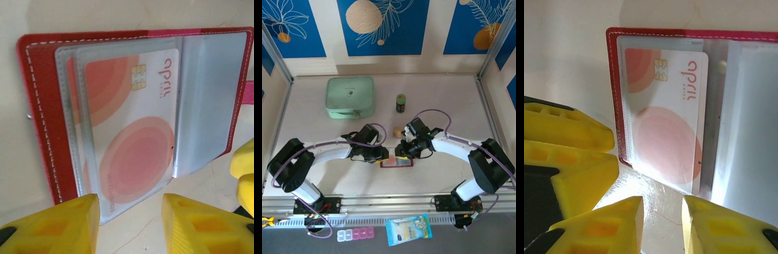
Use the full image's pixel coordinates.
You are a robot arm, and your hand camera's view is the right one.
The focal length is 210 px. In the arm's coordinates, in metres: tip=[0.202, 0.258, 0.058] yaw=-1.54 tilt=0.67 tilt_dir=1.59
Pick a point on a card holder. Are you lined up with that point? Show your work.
Card holder: at (615, 97)
Where the gripper would land, going straight down: (704, 167)
Offset right in the image ≈ -0.073 m
Offset up in the image ≈ 0.026 m
Image right, in the arm's axes = (cos(yaw), sin(yaw)) = (cos(-1.54), sin(-1.54)) = (0.031, -1.000)
Image up, in the arm's axes = (-sin(yaw), cos(yaw)) = (1.000, 0.031)
Move = offset right × image right + offset up × image up = -0.073 × (0.031, -1.000) + 0.026 × (1.000, 0.031) = (0.024, 0.074) m
Goal = tip + move = (0.202, 0.258) + (0.024, 0.074) = (0.226, 0.332) m
Distance to move = √(0.024² + 0.074²) = 0.078 m
Lined up (within 0.02 m)? 0.078 ≥ 0.02, so no
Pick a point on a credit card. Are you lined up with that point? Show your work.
Credit card: at (666, 114)
Where the gripper would land, going straight down: (704, 167)
Offset right in the image ≈ -0.026 m
Offset up in the image ≈ 0.026 m
Image right, in the arm's axes = (cos(yaw), sin(yaw)) = (cos(-1.54), sin(-1.54)) = (0.031, -1.000)
Image up, in the arm's axes = (-sin(yaw), cos(yaw)) = (1.000, 0.031)
Move = offset right × image right + offset up × image up = -0.026 × (0.031, -1.000) + 0.026 × (1.000, 0.031) = (0.025, 0.027) m
Goal = tip + move = (0.202, 0.258) + (0.025, 0.027) = (0.227, 0.285) m
Distance to move = √(0.025² + 0.027²) = 0.037 m
Lined up (within 0.02 m)? 0.037 ≥ 0.02, so no
